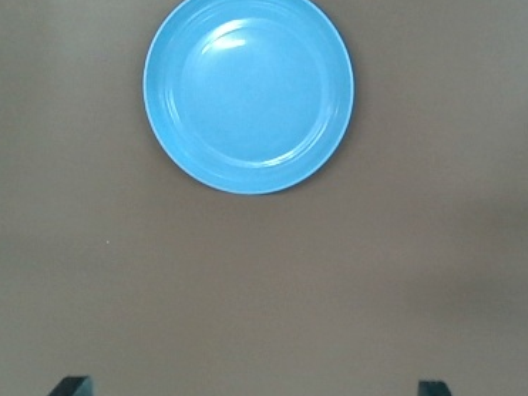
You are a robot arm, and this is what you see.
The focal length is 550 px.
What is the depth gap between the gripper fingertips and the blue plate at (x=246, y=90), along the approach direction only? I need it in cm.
39 cm.
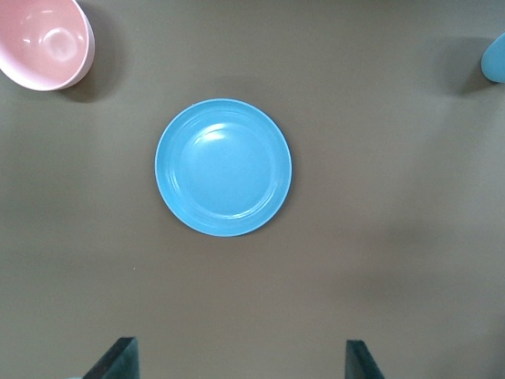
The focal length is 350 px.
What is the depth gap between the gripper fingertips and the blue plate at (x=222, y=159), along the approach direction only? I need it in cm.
38 cm.
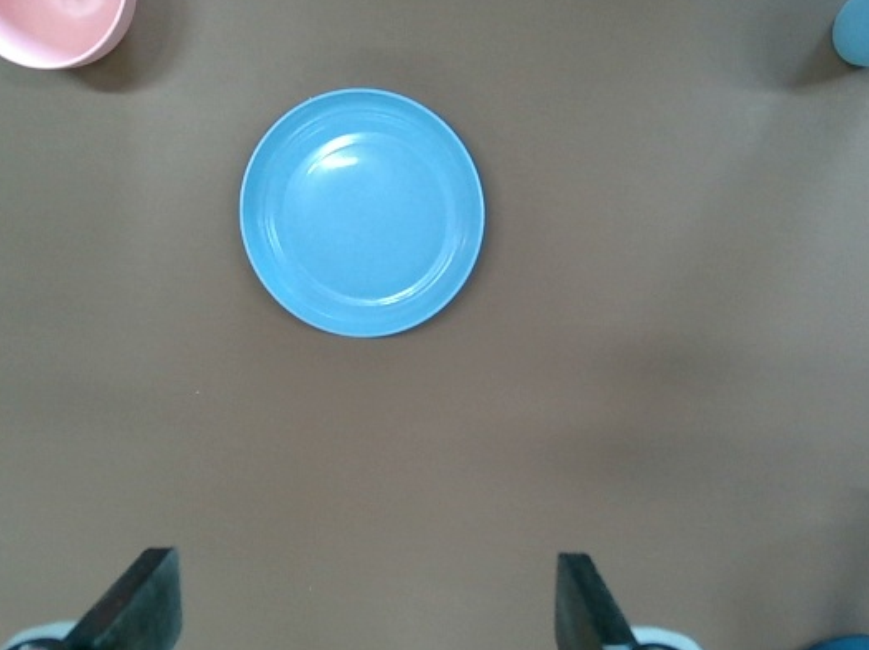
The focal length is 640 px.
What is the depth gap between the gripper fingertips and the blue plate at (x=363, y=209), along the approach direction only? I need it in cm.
39 cm.
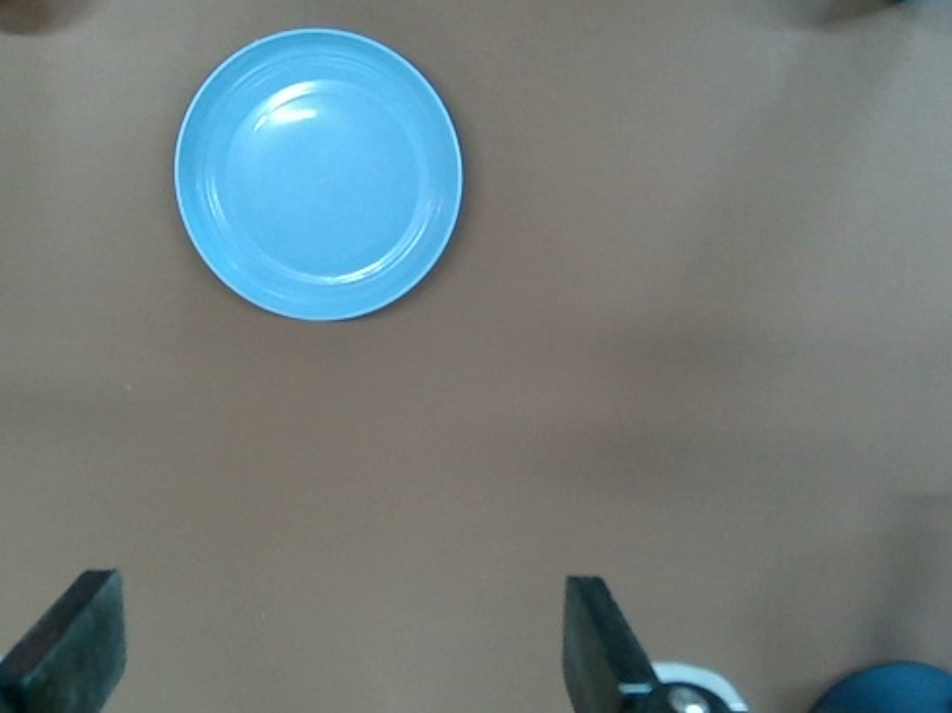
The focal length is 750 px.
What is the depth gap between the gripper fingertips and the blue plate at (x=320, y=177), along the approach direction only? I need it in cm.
39 cm.
